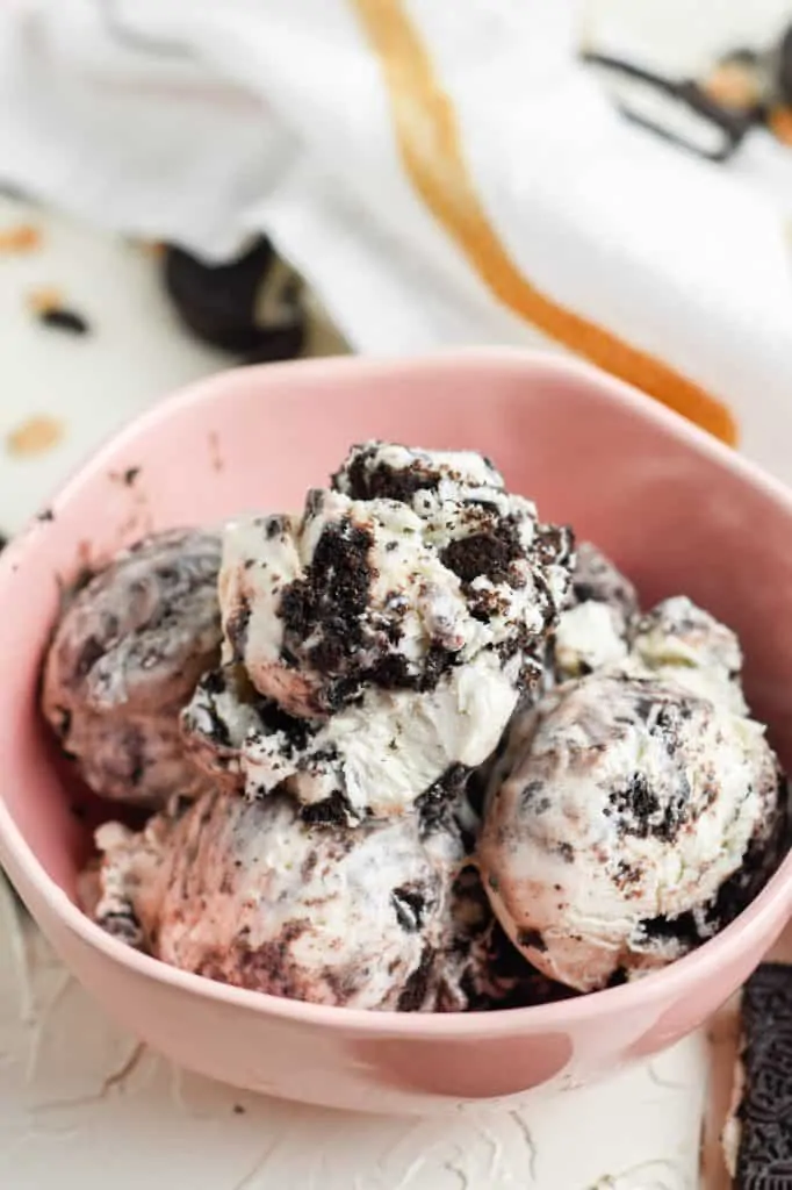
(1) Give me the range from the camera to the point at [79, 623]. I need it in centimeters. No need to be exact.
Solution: Approx. 37 cm.
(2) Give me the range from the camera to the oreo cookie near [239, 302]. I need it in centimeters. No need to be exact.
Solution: Approx. 51 cm.
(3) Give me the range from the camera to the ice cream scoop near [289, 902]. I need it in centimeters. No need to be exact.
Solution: Approx. 33 cm.
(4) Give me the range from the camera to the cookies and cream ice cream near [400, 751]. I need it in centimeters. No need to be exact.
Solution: Approx. 33 cm.
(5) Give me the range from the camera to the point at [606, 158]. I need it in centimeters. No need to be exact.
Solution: Approx. 49 cm.
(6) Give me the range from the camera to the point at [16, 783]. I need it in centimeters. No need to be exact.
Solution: Approx. 36 cm.
